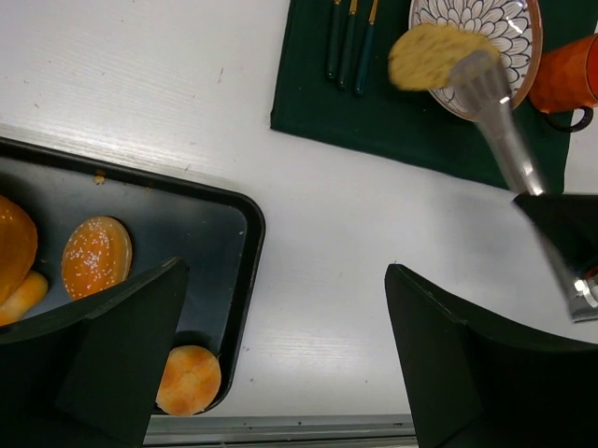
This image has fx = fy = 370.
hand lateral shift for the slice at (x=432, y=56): 136 mm to the right
